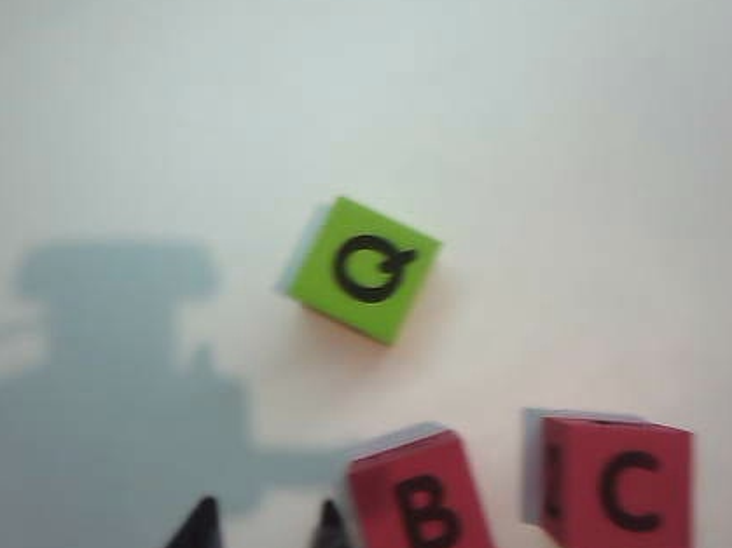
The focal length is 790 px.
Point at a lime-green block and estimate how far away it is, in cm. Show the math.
Pixel: (367, 264)
Edge pixels: (339, 320), (389, 219)
Size in pixels = sqrt((389 - 339)^2 + (320 - 219)^2) = 113 px
Physical size ≈ 5.0 cm
Depth = focal length * physical size / size in pixels = 790 * 5.0 / 113 = 35.0 cm
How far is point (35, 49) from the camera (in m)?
0.43
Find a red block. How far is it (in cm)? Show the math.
Pixel: (413, 491)
Edge pixels: (363, 531), (478, 495)
Size in pixels = sqrt((478 - 363)^2 + (531 - 495)^2) = 121 px
Physical size ≈ 4.9 cm
Depth = focal length * physical size / size in pixels = 790 * 4.9 / 121 = 32.0 cm
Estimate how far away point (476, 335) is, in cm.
38.7
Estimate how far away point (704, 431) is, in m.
0.37
